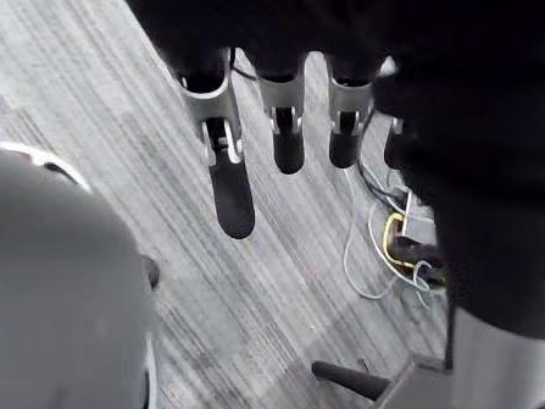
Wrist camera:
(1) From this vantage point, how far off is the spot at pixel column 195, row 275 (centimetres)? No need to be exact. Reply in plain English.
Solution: The distance between the lens and the spot at pixel column 195, row 275 is 67 cm.
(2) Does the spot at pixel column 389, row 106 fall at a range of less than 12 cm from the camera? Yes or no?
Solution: Yes
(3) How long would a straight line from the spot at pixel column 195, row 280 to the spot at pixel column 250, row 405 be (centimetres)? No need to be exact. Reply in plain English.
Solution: The direct distance between the spot at pixel column 195, row 280 and the spot at pixel column 250, row 405 works out to 26 cm.
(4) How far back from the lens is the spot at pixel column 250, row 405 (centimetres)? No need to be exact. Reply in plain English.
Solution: The camera sees the spot at pixel column 250, row 405 at a depth of 69 cm.
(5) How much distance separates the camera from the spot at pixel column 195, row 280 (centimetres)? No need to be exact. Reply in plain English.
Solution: Measured from the camera, the spot at pixel column 195, row 280 is 67 cm away.
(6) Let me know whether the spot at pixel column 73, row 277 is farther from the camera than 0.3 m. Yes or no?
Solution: No
